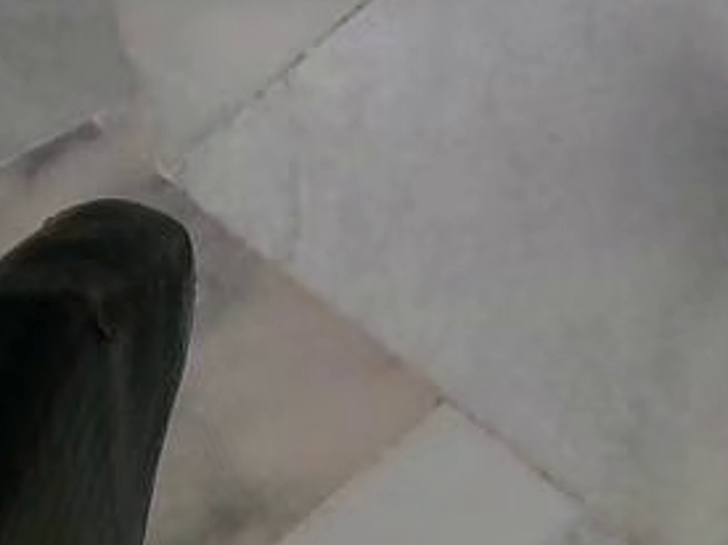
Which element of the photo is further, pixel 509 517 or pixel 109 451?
pixel 509 517

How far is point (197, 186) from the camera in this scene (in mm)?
704

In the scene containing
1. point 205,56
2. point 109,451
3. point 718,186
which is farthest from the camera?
point 205,56

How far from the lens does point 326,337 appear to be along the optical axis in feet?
2.300

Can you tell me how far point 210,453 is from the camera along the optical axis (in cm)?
74.4

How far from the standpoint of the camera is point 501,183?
25.51 inches

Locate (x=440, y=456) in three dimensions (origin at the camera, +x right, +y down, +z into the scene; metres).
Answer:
(0.051, 0.115, 0.697)

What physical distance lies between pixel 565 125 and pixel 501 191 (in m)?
0.056

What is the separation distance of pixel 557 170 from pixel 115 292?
57.4 cm

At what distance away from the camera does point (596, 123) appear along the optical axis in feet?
2.048

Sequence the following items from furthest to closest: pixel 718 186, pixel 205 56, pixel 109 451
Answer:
1. pixel 205 56
2. pixel 718 186
3. pixel 109 451

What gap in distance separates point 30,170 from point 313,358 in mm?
227

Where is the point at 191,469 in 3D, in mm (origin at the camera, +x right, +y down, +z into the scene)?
(-111, 130, 750)

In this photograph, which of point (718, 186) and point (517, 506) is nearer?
point (718, 186)

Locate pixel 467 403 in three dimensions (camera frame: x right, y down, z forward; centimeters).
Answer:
(6.7, 8.1, 68.4)

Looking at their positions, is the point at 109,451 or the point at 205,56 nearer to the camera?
the point at 109,451

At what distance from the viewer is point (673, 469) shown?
0.656 meters

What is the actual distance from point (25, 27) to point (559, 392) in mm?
416

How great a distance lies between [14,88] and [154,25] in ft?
0.362

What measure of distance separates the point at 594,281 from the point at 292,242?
0.191 meters

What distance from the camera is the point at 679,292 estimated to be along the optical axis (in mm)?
632

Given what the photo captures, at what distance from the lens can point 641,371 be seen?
2.128ft

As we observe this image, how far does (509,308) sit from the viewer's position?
2.176 ft
